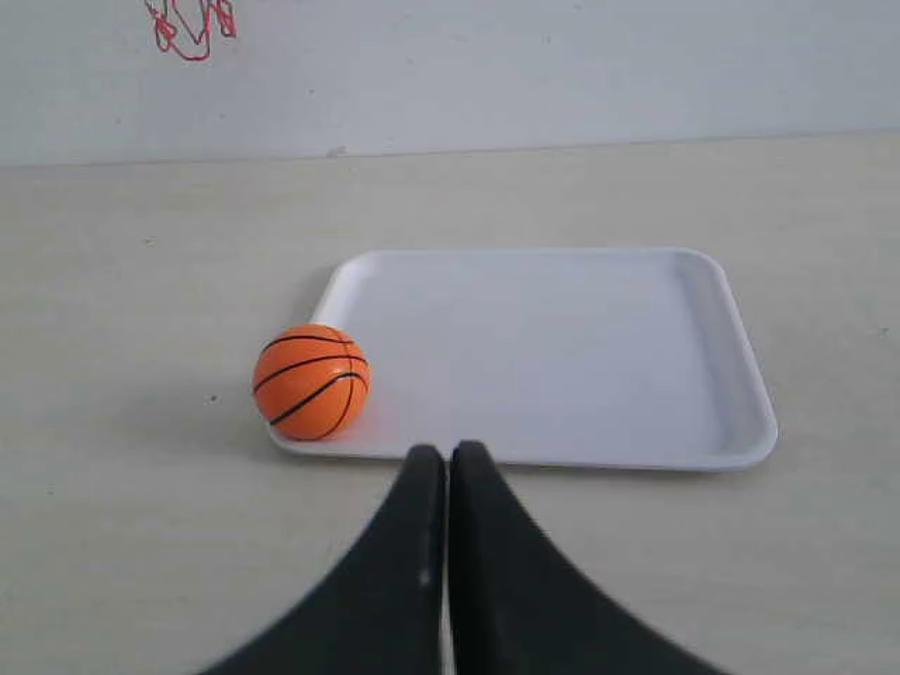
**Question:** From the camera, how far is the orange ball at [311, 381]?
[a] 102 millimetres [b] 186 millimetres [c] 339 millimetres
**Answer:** c

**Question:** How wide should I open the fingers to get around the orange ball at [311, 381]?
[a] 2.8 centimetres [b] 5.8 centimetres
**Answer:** b

